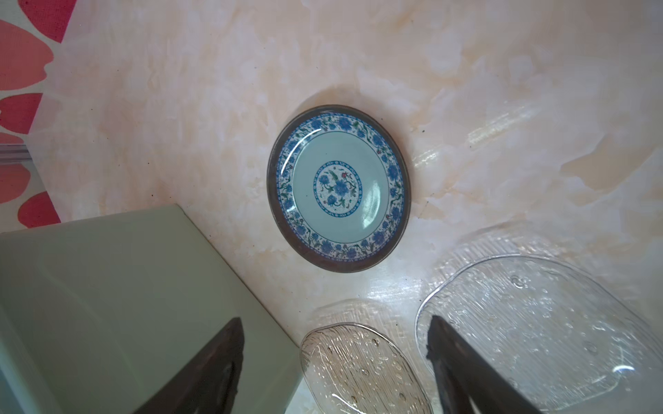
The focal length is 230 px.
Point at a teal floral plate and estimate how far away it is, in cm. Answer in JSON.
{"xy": [337, 173], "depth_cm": 23.4}
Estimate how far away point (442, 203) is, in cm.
20.0
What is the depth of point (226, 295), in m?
0.299
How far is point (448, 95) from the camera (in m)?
0.183
